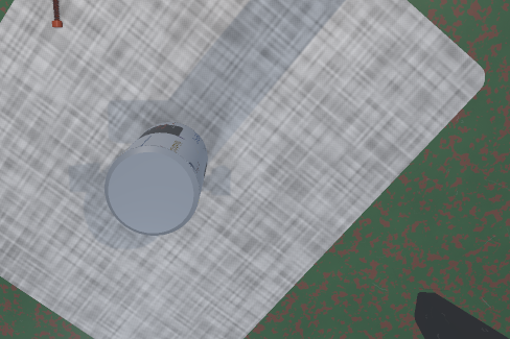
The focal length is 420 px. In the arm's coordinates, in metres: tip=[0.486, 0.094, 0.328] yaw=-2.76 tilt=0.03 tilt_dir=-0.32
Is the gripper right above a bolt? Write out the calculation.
Bolt: at (55, 6)
Where the gripper would land: (222, 103)
Gap right in the image: about -0.155 m
Gap up in the image: about 0.088 m
Image right, in the arm's axes = (cos(yaw), sin(yaw)) = (cos(-2.76), sin(-2.76)) = (-0.928, -0.372)
Image up, in the arm's axes = (-sin(yaw), cos(yaw)) = (0.372, -0.928)
Move = gap right * image right + gap up * image up = -0.155 * (-0.928, -0.372) + 0.088 * (0.372, -0.928) = (0.177, -0.024) m
Goal = tip + move = (0.486, 0.094) + (0.177, -0.024) = (0.663, 0.070) m
Length of the move = sqrt(0.177^2 + (-0.024)^2) = 0.179 m
Lined up (within 0.02 m)? 0.179 >= 0.02, so no
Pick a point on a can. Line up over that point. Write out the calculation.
Can: at (158, 179)
Where the gripper would land: (222, 103)
Gap right in the image: about -0.044 m
Gap up in the image: about -0.044 m
Image right, in the arm's axes = (cos(yaw), sin(yaw)) = (cos(-2.76), sin(-2.76)) = (-0.928, -0.372)
Image up, in the arm's axes = (-sin(yaw), cos(yaw)) = (0.372, -0.928)
Move = gap right * image right + gap up * image up = -0.044 * (-0.928, -0.372) + (-0.044) * (0.372, -0.928) = (0.024, 0.057) m
Goal = tip + move = (0.486, 0.094) + (0.024, 0.057) = (0.510, 0.151) m
Length of the move = sqrt(0.024^2 + 0.057^2) = 0.062 m
Lined up to begin with (within 0.02 m)? 0.062 >= 0.02, so no
